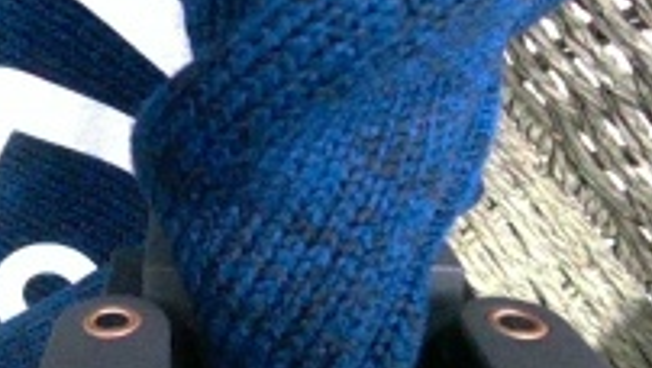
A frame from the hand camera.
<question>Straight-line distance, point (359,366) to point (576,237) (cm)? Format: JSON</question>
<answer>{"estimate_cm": 13.4}</answer>
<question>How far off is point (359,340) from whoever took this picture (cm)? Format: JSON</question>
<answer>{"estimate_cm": 7.2}</answer>
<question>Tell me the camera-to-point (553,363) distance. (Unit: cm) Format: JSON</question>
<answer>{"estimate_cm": 7.3}</answer>
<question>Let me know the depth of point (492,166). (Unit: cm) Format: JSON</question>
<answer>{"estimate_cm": 18.8}</answer>
